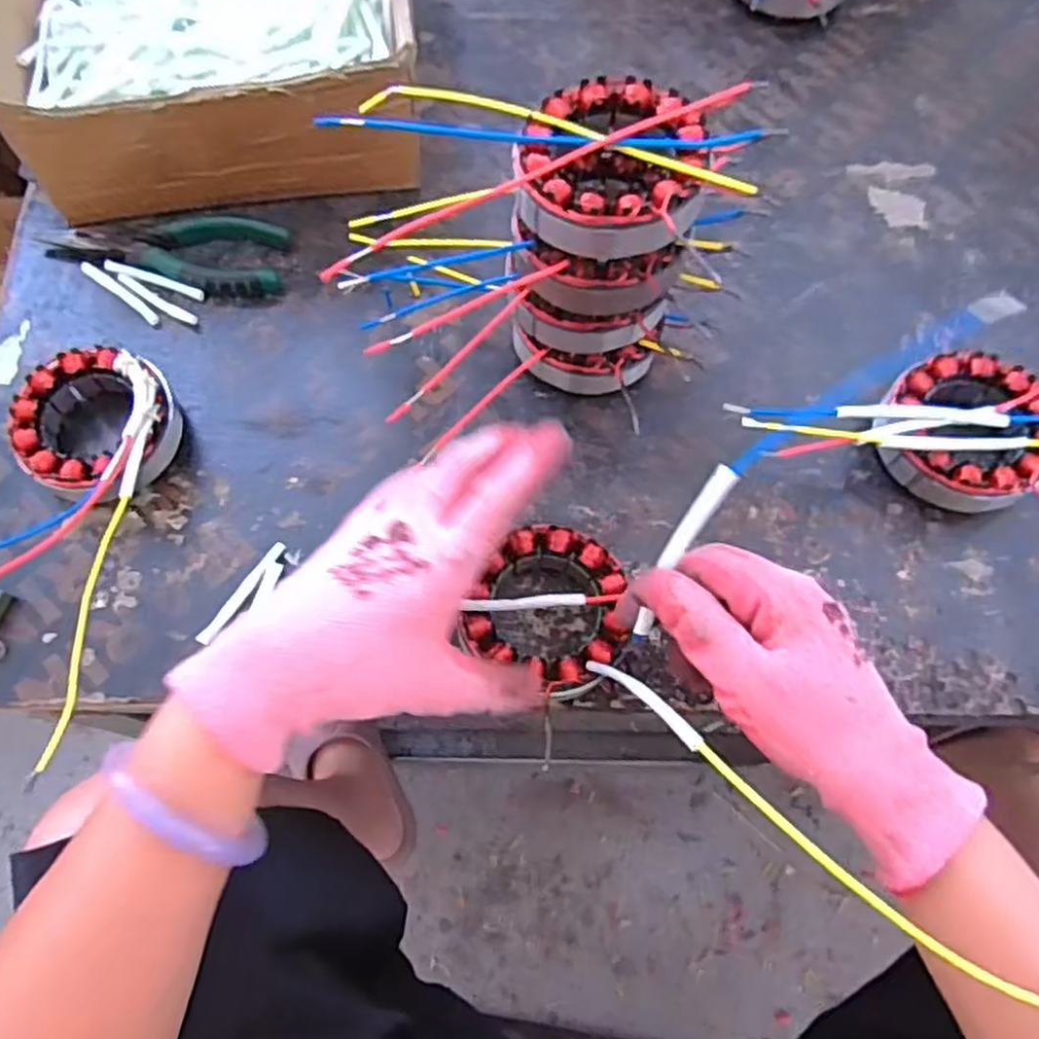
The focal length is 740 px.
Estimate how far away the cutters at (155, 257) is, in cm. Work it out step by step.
Opposite edges: (45, 249), (282, 278)
Real span: about 15.0 cm
Apparent span = sqrt((282 - 45)^2 + (278 - 249)^2) = 239 px
Distance from the camera = focal length * real span / apparent span = 740 * 15.0 / 239 = 46.4 cm
